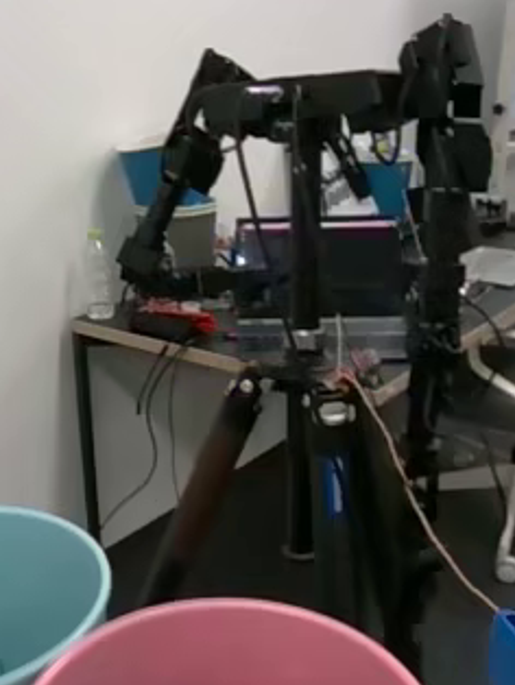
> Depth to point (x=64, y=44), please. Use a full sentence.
Along the camera's viewing axis, point (x=64, y=44) is 1.85 metres out.
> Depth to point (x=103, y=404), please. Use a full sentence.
Along the camera's viewing axis, point (x=103, y=404) is 2.15 metres out.
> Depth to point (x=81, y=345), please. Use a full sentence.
Along the camera's viewing axis, point (x=81, y=345) is 2.01 metres out.
